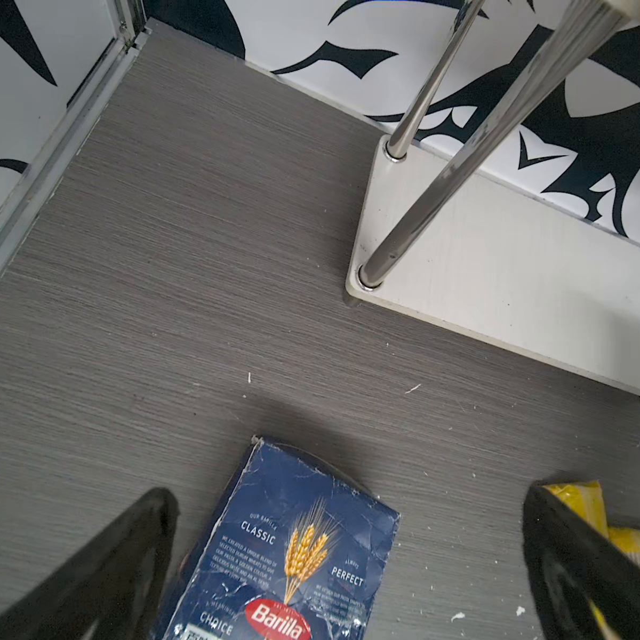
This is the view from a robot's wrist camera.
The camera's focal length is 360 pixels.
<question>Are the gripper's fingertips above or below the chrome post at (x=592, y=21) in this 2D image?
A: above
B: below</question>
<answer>B</answer>
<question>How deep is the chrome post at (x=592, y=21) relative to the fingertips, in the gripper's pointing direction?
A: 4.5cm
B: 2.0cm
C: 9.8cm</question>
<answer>C</answer>
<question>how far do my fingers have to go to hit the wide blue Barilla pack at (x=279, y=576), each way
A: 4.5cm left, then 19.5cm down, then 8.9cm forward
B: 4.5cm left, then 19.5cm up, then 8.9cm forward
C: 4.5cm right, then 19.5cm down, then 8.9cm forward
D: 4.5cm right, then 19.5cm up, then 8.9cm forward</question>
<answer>A</answer>
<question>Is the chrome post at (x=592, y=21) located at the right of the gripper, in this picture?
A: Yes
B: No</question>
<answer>A</answer>
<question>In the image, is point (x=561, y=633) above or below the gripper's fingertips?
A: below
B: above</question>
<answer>A</answer>
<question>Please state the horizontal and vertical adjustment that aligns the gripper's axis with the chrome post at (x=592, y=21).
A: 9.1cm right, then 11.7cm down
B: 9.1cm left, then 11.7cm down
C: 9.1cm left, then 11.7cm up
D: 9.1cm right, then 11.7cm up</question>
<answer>D</answer>
